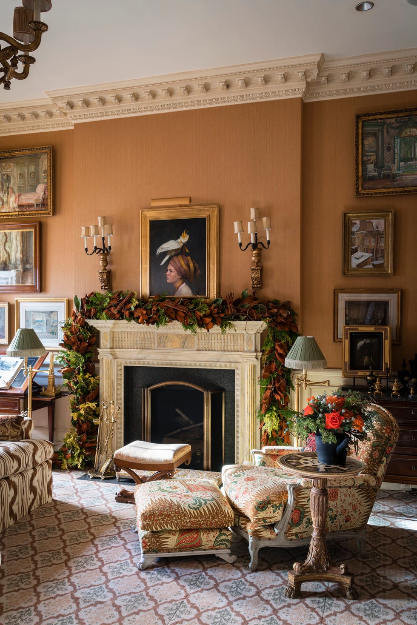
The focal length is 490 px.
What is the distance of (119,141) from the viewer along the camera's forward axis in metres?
5.63

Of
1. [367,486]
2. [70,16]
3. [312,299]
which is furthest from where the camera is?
[312,299]

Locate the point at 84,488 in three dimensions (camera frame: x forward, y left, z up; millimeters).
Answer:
(4902, 1243, -1772)

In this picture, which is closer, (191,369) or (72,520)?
(72,520)

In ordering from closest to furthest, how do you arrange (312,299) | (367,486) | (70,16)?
(367,486)
(70,16)
(312,299)

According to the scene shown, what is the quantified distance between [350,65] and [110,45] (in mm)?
2363

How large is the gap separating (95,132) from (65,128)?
2.10 feet

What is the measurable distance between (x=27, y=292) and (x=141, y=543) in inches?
153

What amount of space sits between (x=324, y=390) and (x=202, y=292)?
1663 millimetres

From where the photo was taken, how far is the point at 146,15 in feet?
13.4

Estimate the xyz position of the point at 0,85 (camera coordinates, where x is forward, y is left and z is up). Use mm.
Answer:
(5496, 2344, 2558)

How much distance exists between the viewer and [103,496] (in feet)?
15.4

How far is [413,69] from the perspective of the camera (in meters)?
4.77

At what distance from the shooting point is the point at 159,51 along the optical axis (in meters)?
4.68

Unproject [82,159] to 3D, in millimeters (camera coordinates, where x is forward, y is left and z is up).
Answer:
(5762, 1487, 1806)

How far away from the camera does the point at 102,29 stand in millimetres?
4297

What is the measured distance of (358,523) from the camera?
352 centimetres

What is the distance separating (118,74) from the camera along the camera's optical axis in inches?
204

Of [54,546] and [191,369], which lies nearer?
[54,546]

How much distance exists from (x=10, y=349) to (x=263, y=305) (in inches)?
101

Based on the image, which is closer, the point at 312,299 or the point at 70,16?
the point at 70,16

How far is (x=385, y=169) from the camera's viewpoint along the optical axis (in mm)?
4973

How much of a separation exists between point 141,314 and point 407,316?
2767 mm
